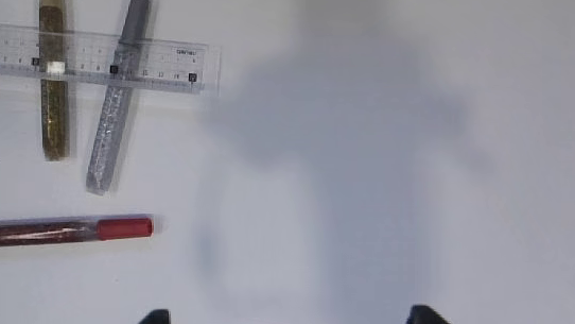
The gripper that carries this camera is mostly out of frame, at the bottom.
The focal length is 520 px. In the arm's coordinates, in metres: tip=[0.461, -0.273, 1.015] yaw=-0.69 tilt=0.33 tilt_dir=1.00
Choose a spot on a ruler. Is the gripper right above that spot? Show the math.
Ruler: pixel (177, 67)
Going straight down, the gripper lands at: (294, 217)
Offset right in the image ~ -0.076 m
Offset up in the image ~ 0.099 m
Image right, in the arm's axes = (cos(yaw), sin(yaw)) = (cos(-0.69), sin(-0.69)) = (0.771, -0.637)
Image up, in the arm's axes = (-sin(yaw), cos(yaw)) = (0.637, 0.771)
Move = offset right * image right + offset up * image up = -0.076 * (0.771, -0.637) + 0.099 * (0.637, 0.771) = (0.004, 0.125) m
New position = tip + move = (0.461, -0.273) + (0.004, 0.125) = (0.465, -0.148) m
Length of the move = sqrt(0.004**2 + 0.125**2) = 0.125 m
Lined up (within 0.02 m)? 0.125 >= 0.02, so no
